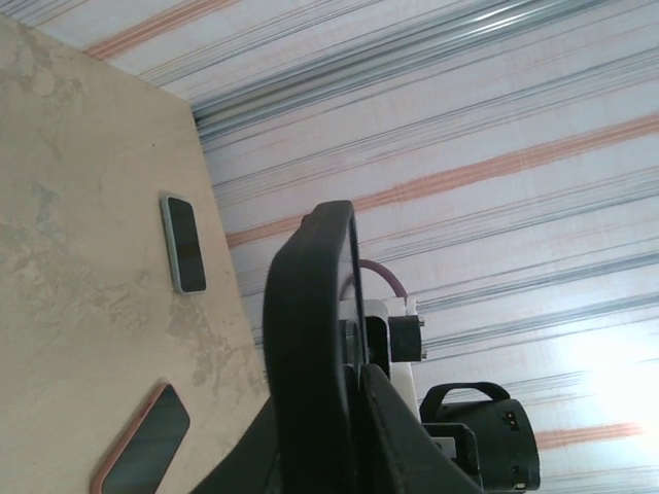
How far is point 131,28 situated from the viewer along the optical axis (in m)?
0.497

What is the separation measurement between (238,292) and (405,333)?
0.600 m

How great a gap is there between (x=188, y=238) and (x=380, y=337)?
0.500 metres

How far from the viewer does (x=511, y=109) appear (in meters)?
0.719

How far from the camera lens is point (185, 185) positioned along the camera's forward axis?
677 mm

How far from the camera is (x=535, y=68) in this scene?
2.313 feet

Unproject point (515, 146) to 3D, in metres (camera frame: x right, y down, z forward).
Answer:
(0.345, -0.177, 0.724)

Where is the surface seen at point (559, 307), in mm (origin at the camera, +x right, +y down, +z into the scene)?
(432, 116, 734)

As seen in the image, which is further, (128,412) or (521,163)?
(521,163)

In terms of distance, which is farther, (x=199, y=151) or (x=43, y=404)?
(x=199, y=151)

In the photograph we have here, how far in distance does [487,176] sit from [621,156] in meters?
0.224

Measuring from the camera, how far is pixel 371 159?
0.775 metres

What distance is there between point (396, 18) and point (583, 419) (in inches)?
31.18

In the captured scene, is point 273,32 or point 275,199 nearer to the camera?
point 273,32

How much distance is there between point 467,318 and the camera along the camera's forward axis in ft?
2.518

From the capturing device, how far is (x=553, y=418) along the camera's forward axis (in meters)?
0.753

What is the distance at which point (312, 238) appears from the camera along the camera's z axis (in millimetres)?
70

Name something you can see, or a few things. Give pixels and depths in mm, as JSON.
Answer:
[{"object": "slab", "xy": [150, 445], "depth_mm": 447}]
